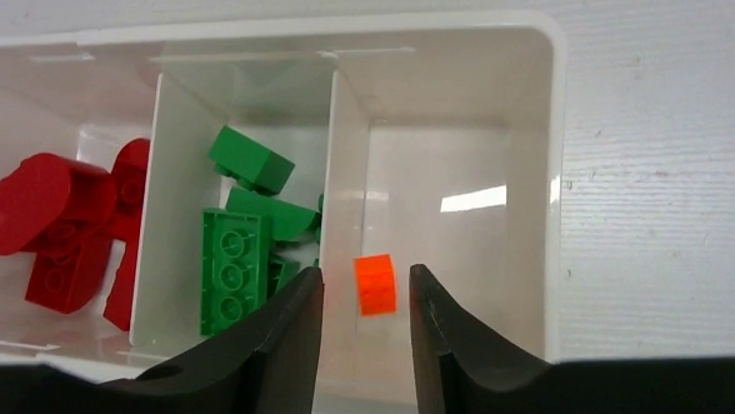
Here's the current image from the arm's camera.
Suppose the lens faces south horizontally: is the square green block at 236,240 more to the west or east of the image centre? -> East
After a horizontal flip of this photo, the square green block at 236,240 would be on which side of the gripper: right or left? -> Right
